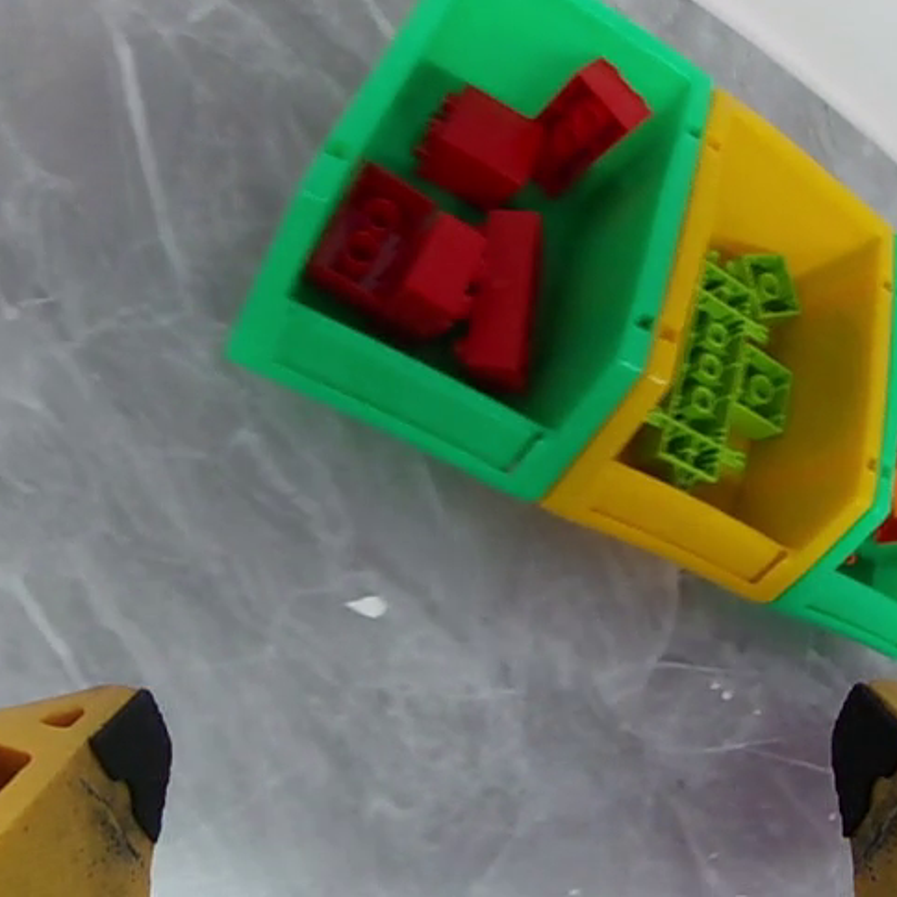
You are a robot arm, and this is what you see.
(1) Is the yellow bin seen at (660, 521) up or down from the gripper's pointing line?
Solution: Down
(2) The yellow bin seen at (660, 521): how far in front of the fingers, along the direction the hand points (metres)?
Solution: Approx. 0.165 metres
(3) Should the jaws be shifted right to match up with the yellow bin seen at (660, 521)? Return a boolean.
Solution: True
